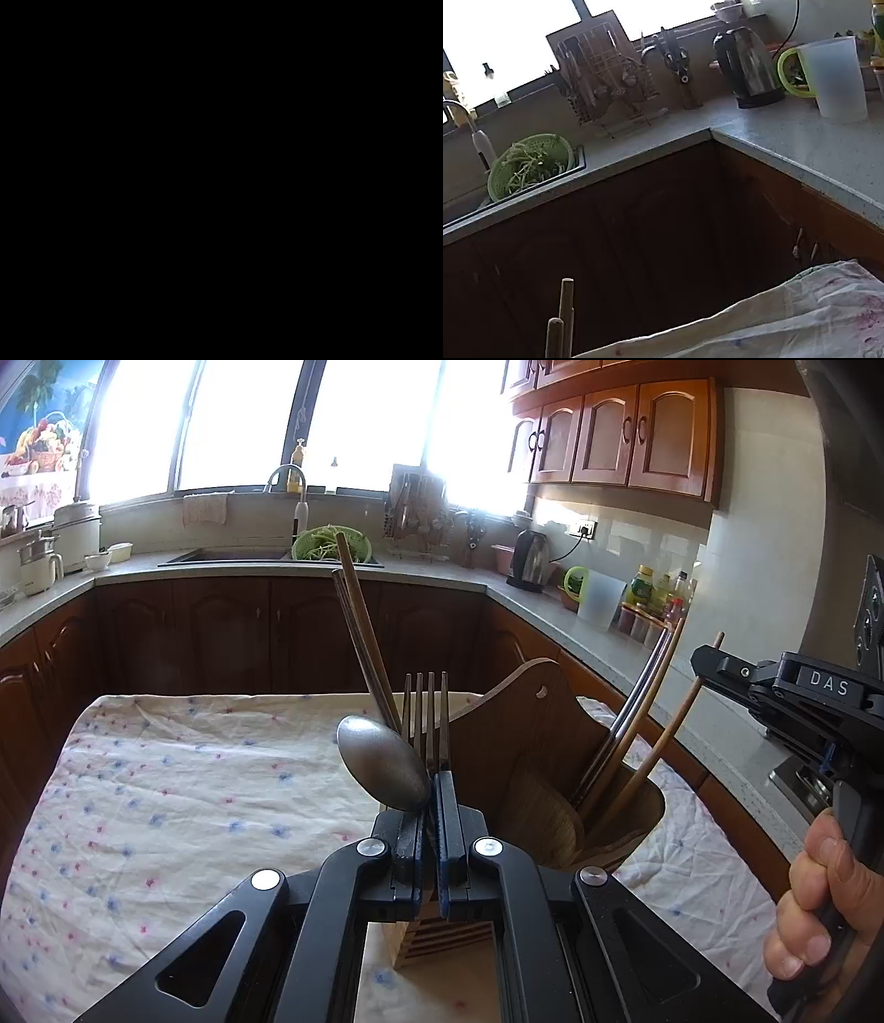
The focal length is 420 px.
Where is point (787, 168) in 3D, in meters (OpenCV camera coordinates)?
(0.214, -0.026, 0.702)

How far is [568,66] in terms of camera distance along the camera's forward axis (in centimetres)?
135.8

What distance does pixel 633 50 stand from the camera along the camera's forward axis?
141.1 centimetres

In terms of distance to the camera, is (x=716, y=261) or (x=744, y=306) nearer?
(x=744, y=306)

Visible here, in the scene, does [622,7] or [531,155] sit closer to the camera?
[531,155]

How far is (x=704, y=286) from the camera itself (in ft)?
3.931

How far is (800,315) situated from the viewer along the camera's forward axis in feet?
1.272

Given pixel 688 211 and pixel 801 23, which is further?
pixel 801 23

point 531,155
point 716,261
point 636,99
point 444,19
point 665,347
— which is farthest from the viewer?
point 444,19

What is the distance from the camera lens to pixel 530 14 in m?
1.624

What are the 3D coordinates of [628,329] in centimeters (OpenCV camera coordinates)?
(-9.4, 44.0, 118.6)

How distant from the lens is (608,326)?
1.171m

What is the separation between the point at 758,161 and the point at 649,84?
2.247ft

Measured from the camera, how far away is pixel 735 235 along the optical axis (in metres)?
1.180

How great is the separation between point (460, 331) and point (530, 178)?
0.524 meters

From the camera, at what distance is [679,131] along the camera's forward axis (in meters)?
1.167

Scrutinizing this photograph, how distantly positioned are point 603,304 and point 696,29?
3.626ft

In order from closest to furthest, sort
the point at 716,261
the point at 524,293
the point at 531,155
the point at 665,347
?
the point at 665,347 < the point at 524,293 < the point at 716,261 < the point at 531,155

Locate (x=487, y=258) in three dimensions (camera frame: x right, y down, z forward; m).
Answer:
(-0.478, 0.212, 1.056)

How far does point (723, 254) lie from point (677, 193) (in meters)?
0.226

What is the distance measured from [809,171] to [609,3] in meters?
1.351

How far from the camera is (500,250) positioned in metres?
1.059

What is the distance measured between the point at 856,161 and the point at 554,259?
817 mm
